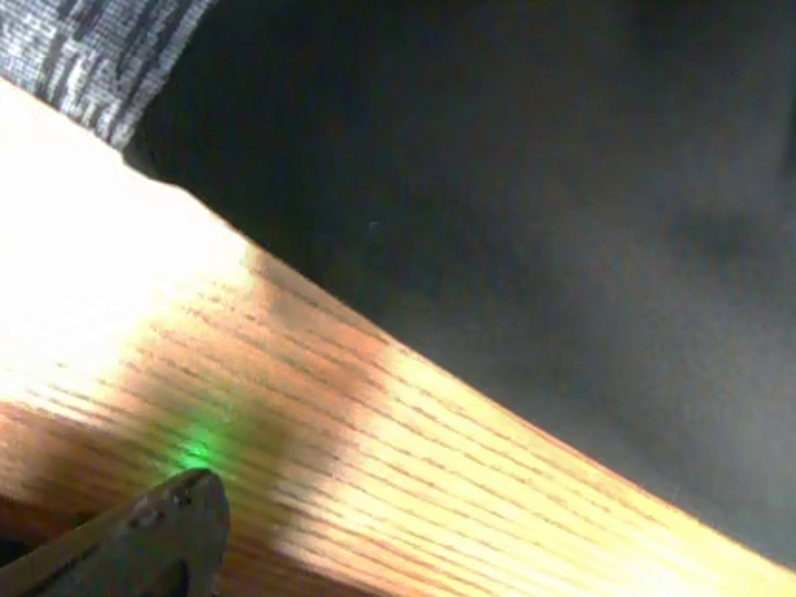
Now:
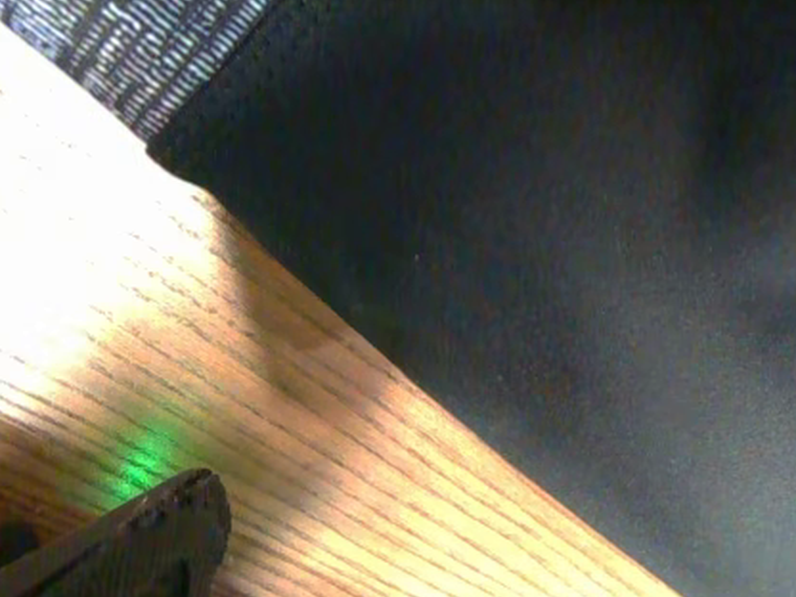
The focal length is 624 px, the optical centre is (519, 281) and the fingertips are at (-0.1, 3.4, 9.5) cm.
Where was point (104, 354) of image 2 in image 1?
[130, 351]
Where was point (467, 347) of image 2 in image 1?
[441, 303]
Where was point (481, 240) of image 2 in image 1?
[433, 201]
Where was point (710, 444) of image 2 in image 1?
[692, 370]
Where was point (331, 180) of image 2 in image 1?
[289, 166]
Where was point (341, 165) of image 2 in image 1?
[295, 150]
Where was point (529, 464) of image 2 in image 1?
[522, 406]
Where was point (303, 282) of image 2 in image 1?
[285, 262]
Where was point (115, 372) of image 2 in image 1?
[143, 366]
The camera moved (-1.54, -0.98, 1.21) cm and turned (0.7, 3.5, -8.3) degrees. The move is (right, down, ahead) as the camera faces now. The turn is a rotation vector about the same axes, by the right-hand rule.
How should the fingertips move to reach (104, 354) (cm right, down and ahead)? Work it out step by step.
Match in image 1: (130, 351)
Lens distortion: small
Without the rotation = (130, 351) rotated by (-0.7, -3.5, 8.3) degrees = (68, 300)
Shift in y = 300 - 354 = -54 px
Pixels from centre = 300 - 281 = 19 px
Depth = (focal length * move down - pixels from centre * move ahead) / shift = (624 * (-0.98) - 19 * 1.21) / (-54) = (-611.52 - 22.99) / (-54) = -634.51 / (-54) = 11.8 cm
Right of the camera ~ -8.0 cm
Down from the camera ~ 1.4 cm
Offset = (right, down, depth) - fingertips = (-8.0, 1.4, 11.8) - (-0.1, 3.4, 9.5) = (-7.9, -2.0, 2.3) cm
Between the fingers? no
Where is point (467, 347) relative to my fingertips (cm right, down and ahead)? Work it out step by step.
Match in image 1: (441, 303)
Lens distortion: small
Without the rotation = (441, 303) rotated by (-0.7, -3.5, 8.3) degrees = (399, 296)
Shift in x = 399 - 467 = -68 px
Pixels from centre = 399 - 519 = -120 px
Depth = (focal length * move right - pixels from centre * move ahead) / shift = (624 * (-1.54) - (-120) * 1.21) / (-68) = (-960.96 - (-145.2)) / (-68) = -815.76 / (-68) = 12.0 cm
Right of the camera = (x - centre x) * depth / focal length = (467 - 519) * 12.0 / 624 = -1.0 cm
Down from the camera = (y - centre y) * depth / focal length = (347 - 281) * 12.0 / 624 = 1.3 cm
Offset = (right, down, depth) - fingertips = (-1.0, 1.3, 12.0) - (-0.1, 3.4, 9.5) = (-0.9, -2.1, 2.5) cm
Between the fingers? no
